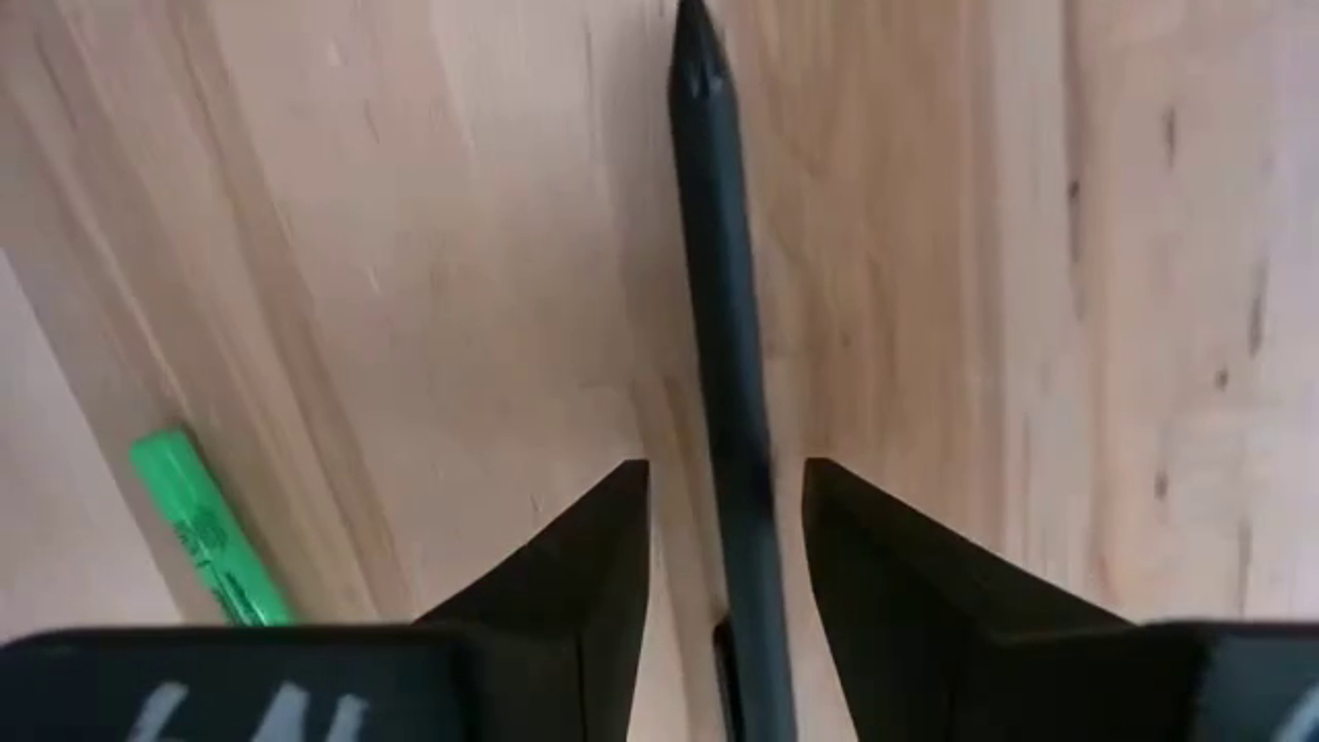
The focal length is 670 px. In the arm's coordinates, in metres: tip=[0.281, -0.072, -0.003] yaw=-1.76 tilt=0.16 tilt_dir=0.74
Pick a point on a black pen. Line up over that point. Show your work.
Black pen: pixel (720, 310)
Going straight down, the gripper lands at: (736, 479)
Gap right in the picture: about -0.003 m
Gap up in the picture: about 0.029 m
Picture right, in the arm's axes = (cos(yaw), sin(yaw)) = (cos(-1.76), sin(-1.76)) = (-0.188, -0.982)
Picture up, in the arm's axes = (-sin(yaw), cos(yaw)) = (0.982, -0.188)
Move = gap right * picture right + gap up * picture up = -0.003 * (-0.188, -0.982) + 0.029 * (0.982, -0.188) = (0.029, -0.003) m
Goal = tip + move = (0.281, -0.072) + (0.029, -0.003) = (0.310, -0.075) m
Length of the move = sqrt(0.029^2 + (-0.003)^2) = 0.029 m
Lined up already (within 0.02 m)? 0.029 >= 0.02, so no
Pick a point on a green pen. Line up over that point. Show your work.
Green pen: pixel (209, 524)
Going straight down, the gripper lands at: (736, 479)
Gap right in the picture: about -0.098 m
Gap up in the picture: about -0.014 m
Picture right, in the arm's axes = (cos(yaw), sin(yaw)) = (cos(-1.76), sin(-1.76)) = (-0.188, -0.982)
Picture up, in the arm's axes = (-sin(yaw), cos(yaw)) = (0.982, -0.188)
Move = gap right * picture right + gap up * picture up = -0.098 * (-0.188, -0.982) + (-0.014) * (0.982, -0.188) = (0.005, 0.099) m
Goal = tip + move = (0.281, -0.072) + (0.005, 0.099) = (0.286, 0.027) m
Length of the move = sqrt(0.005^2 + 0.099^2) = 0.099 m
Lined up already (within 0.02 m)? 0.099 >= 0.02, so no
